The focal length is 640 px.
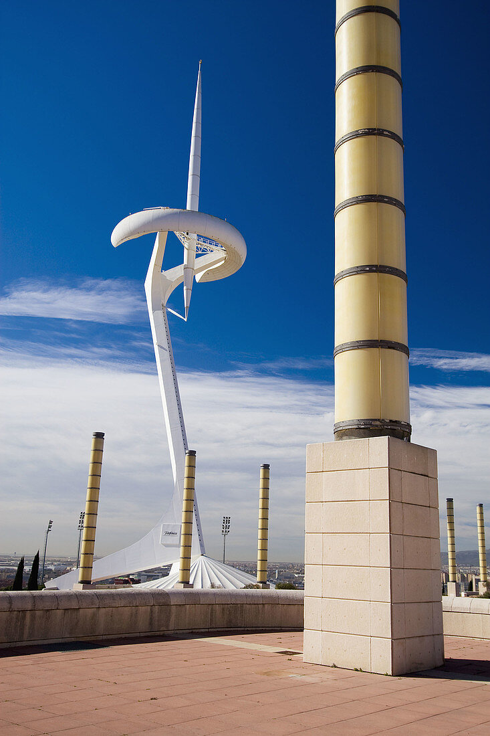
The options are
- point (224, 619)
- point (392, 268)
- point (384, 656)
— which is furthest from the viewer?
point (224, 619)

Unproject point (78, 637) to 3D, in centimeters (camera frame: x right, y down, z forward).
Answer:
(-340, 552, 1299)

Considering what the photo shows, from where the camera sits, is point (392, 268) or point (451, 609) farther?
point (451, 609)

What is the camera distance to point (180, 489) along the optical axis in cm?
4816

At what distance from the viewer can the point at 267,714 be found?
24.1 ft

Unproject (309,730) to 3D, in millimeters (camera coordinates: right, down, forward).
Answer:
(681, 3847, 6738)

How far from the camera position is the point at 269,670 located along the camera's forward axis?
1030 centimetres

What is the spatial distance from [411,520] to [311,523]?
6.03 feet

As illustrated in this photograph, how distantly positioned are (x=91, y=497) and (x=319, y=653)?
65.2 ft

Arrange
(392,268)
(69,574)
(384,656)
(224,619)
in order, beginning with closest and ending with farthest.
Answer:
(384,656), (392,268), (224,619), (69,574)

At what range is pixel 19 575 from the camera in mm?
32250

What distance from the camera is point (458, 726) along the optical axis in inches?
280

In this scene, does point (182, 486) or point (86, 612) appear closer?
point (86, 612)

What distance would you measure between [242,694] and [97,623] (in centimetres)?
591

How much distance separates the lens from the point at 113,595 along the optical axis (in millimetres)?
13711

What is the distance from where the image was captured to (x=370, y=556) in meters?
10.9

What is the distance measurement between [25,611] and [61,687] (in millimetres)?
3961

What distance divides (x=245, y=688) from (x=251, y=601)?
7.62 meters

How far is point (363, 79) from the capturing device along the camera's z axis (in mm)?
13656

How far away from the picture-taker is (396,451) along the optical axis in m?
11.3

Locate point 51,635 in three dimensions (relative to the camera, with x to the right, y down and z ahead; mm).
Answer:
(-3832, 5292, 12555)

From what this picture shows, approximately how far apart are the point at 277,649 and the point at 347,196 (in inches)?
371
